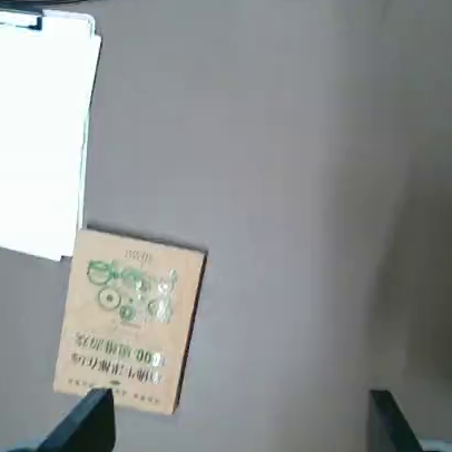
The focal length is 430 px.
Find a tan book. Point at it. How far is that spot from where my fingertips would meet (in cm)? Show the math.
Where the fingertips would meet: pixel (244, 396), depth ≈ 15.6 cm
Tan book: pixel (133, 294), depth ≈ 57.5 cm
Forward = object depth - fingertip depth = 57.5 - 15.6 = 41.9 cm
Right of the fingertips ≈ -17.0 cm
Down from the fingertips ≈ 0.0 cm
Straight-line distance = √(forward² + right² + down²) = √(41.9² + (-17.0)² + 0.0²) = 45.2 cm
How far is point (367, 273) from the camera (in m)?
0.582
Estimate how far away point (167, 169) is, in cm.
56.9
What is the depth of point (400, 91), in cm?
55.0
